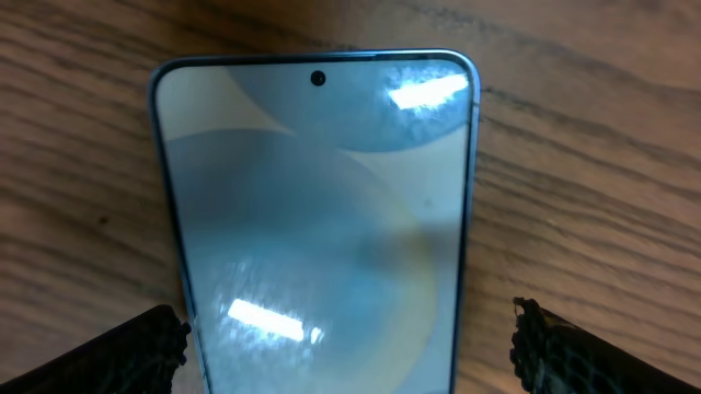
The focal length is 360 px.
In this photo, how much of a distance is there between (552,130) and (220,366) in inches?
4.58

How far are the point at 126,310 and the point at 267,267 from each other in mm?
44

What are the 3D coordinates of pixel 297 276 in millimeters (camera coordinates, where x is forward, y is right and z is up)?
(96, -14, -21)

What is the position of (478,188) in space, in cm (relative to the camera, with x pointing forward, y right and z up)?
(10.3, 3.7, 0.3)

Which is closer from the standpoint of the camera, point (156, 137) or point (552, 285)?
point (156, 137)

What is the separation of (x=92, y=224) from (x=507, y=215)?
115mm

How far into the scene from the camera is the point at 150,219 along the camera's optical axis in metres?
0.09

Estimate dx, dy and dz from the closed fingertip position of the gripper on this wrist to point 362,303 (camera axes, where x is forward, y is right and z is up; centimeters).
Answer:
(0.5, 0.4, 0.4)

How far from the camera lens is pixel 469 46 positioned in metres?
0.09

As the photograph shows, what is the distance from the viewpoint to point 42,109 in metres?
0.08

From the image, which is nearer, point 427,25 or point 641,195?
point 427,25

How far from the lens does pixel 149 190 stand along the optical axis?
3.59 inches

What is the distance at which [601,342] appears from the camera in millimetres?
71

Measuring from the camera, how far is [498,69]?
0.307 ft

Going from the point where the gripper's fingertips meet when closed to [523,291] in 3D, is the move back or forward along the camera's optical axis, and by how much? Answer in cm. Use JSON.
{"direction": "forward", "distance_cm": 2.0}

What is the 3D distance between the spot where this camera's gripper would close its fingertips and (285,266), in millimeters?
23

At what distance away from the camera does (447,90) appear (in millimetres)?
85

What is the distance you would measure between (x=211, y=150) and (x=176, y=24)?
30 millimetres

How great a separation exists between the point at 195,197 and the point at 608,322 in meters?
0.14

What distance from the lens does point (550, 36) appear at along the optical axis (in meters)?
0.09

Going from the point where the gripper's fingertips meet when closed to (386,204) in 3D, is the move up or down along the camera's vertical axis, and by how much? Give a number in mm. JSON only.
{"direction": "up", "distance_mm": 32}

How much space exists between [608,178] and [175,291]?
0.434 ft

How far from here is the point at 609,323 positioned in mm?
125

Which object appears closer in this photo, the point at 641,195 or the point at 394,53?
the point at 394,53

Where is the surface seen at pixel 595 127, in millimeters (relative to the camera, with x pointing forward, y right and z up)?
(102, 71, 20)
